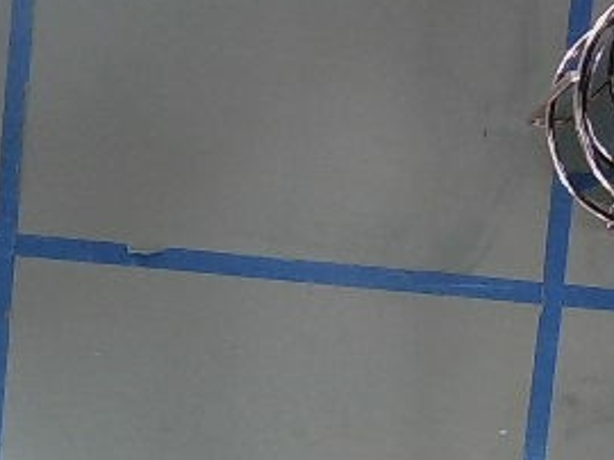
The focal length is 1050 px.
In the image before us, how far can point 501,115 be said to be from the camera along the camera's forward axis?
462mm

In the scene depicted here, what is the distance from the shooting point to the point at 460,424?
46.3 cm

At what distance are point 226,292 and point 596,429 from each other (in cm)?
17.7

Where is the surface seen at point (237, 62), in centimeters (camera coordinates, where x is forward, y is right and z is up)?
(47.2, -3.0, 7.3)

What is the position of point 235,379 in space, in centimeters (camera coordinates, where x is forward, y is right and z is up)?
(47.1, -3.2, -6.7)

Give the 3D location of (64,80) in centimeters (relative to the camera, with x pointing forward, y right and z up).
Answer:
(47.9, -10.5, 6.5)

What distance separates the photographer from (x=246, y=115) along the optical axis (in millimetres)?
472

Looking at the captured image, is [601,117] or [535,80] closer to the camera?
[601,117]

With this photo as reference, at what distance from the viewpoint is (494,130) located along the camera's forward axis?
0.462 m

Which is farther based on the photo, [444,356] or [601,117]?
[444,356]

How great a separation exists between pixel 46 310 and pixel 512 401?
0.695ft

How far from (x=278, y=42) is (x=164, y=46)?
1.96 inches

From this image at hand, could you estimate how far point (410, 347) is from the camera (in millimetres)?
465

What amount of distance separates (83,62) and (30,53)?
0.91 inches

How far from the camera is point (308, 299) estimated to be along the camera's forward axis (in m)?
0.469

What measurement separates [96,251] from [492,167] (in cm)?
17.9

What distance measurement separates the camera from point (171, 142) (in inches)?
18.68

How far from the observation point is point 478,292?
46.2 centimetres

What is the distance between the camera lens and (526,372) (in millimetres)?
460

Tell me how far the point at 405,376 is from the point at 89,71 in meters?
0.193

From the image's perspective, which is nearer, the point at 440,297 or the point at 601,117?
the point at 601,117
